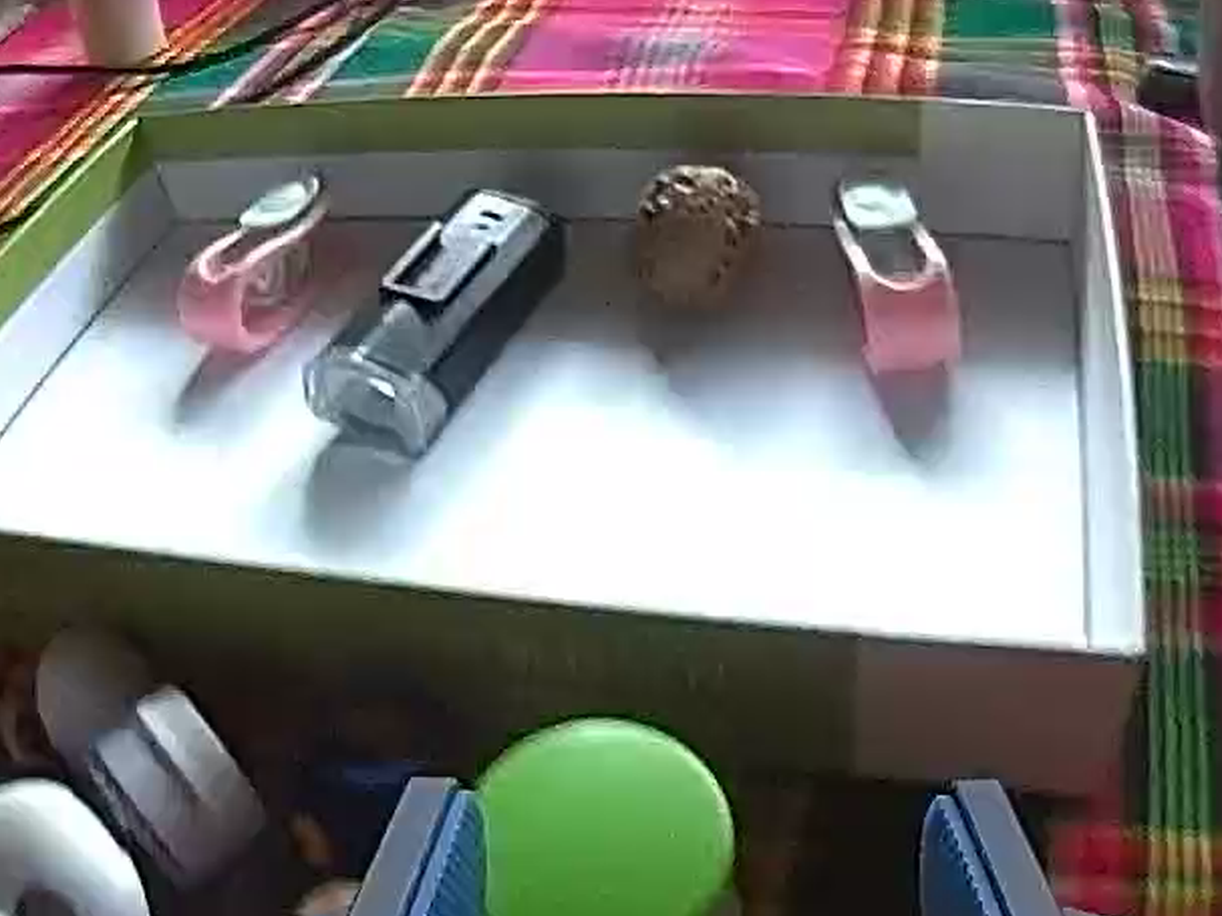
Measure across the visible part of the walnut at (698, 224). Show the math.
Actual size ≈ 2.9 cm
Edge pixels: (698, 164), (698, 307)
Apparent size = 307 - 164 = 143 px
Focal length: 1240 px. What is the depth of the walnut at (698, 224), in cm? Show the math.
Depth = focal length · actual size / apparent size = 1240 · 2.9 / 143 = 25.1 cm
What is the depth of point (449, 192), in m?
0.292
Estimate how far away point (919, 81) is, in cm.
32.2
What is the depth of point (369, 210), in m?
0.300
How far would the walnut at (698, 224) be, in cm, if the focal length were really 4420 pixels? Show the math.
Depth = focal length · actual size / apparent size = 4420 · 2.9 / 143 = 89.6 cm
